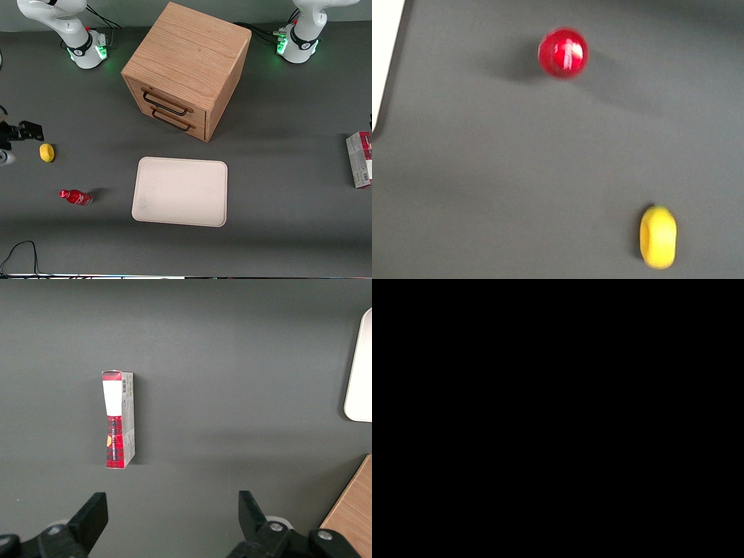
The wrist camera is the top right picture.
What gripper opening do I need for the lemon at [658, 236]?
Answer:
0.049m
Which has the lower depth value, the lemon at [658, 236] or the bottle at [561, 54]?
Answer:
the bottle
The lemon at [658, 236] — how long is it?
Answer:
0.085m
